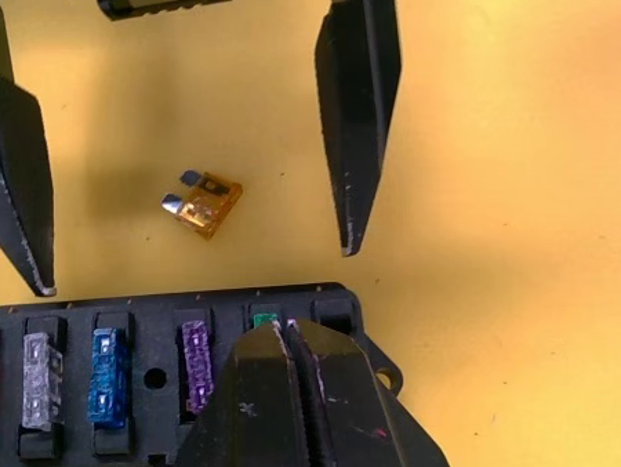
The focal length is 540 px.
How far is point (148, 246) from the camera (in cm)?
15.2
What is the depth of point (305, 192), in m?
0.154
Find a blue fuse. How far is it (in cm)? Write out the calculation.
Position in the image: (109, 393)
Edge pixels: (106, 427), (113, 330)
Apparent span = √((113 − 106)² + (427 − 330)²) = 97 px
Physical span ≈ 2.1 cm
Distance = focal length × physical span / apparent span = 540 × 2.1 / 97 = 11.7 cm
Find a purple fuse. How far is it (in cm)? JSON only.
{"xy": [196, 337], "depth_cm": 12.0}
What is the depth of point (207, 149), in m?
0.161
